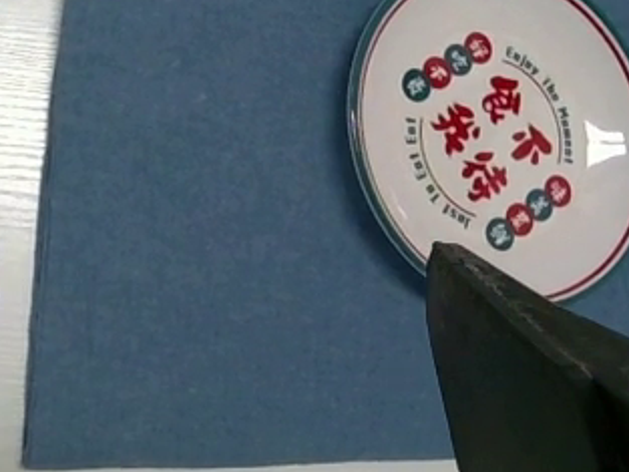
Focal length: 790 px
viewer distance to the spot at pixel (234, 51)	15.6 inches
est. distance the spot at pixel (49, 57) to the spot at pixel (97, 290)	4.5 inches
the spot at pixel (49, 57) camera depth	14.2 inches
